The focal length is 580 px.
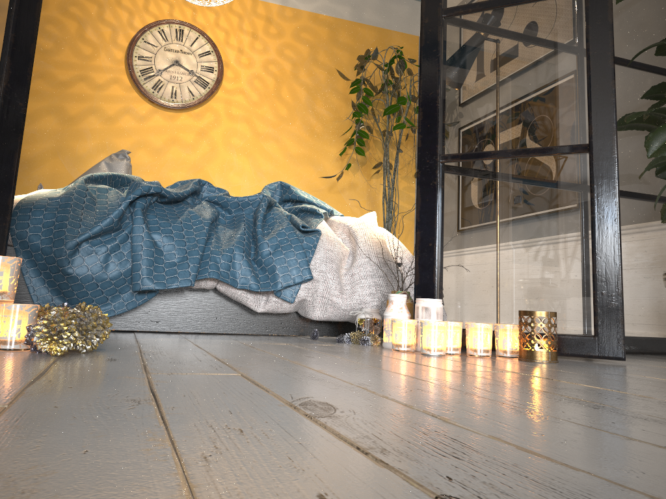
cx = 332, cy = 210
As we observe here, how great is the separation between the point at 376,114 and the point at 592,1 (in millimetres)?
3185

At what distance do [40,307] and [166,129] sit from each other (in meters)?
3.24

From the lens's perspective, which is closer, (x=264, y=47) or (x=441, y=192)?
(x=441, y=192)

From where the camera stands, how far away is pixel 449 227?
6.48ft

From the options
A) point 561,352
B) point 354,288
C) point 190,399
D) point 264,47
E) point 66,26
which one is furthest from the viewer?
point 264,47

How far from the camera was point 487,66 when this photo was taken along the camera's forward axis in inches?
79.3

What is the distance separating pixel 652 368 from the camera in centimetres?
160

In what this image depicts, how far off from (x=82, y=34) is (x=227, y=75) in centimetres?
110

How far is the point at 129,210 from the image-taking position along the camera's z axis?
210 cm

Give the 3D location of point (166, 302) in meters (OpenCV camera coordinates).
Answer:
(-0.63, 0.35, 2.16)

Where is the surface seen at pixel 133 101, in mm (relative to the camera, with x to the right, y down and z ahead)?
(-1503, -819, 4339)

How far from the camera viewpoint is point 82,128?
4187 millimetres

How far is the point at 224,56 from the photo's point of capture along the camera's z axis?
4630 mm

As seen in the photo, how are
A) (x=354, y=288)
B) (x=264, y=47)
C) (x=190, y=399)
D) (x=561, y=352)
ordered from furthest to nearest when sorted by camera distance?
(x=264, y=47) → (x=354, y=288) → (x=561, y=352) → (x=190, y=399)

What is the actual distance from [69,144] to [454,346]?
344 cm

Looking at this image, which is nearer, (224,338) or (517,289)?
(517,289)

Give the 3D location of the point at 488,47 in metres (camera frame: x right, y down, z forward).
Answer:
(0.55, -0.57, 2.03)

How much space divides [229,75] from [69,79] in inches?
46.4

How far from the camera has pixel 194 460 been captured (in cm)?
45

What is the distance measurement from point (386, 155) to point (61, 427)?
4092 mm

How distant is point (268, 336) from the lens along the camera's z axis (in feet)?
7.41

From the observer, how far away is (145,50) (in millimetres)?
4387
